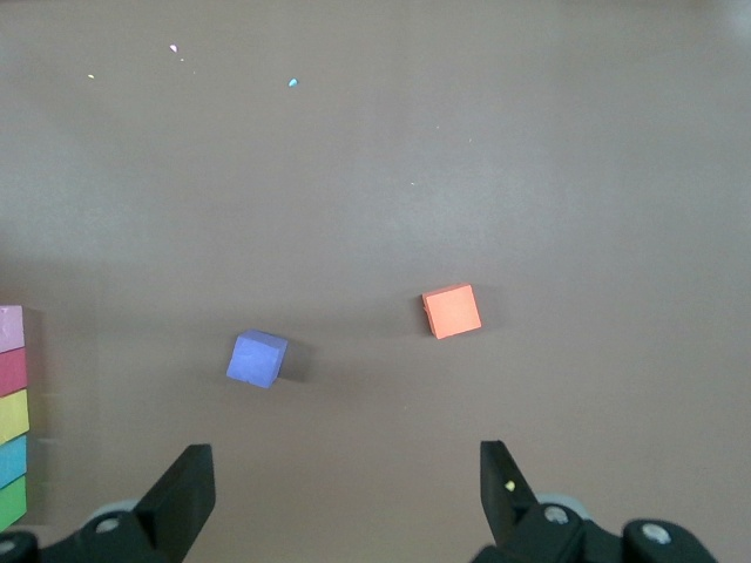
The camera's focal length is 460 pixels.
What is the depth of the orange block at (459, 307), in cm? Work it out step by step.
Physical size ≈ 6.5 cm
Opposite edges: (428, 317), (476, 303)
Size in the image = √((476 − 428)² + (317 − 303)²) = 50 px
Distance from the camera = focal length × physical size / size in the image = 460 × 6.5 / 50 = 59.8 cm
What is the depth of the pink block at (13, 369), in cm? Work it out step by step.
Physical size ≈ 6.2 cm
Opposite edges: (13, 350), (13, 392)
Size in the image = 392 − 350 = 42 px
Distance from the camera = focal length × physical size / size in the image = 460 × 6.2 / 42 = 67.9 cm
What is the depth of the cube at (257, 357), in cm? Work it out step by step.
Physical size ≈ 6.6 cm
Opposite edges: (233, 350), (280, 365)
Size in the image = √((280 − 233)² + (365 − 350)²) = 49 px
Distance from the camera = focal length × physical size / size in the image = 460 × 6.6 / 49 = 62.0 cm
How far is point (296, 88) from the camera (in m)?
0.642
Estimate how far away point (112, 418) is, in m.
0.681
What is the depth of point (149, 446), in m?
0.684
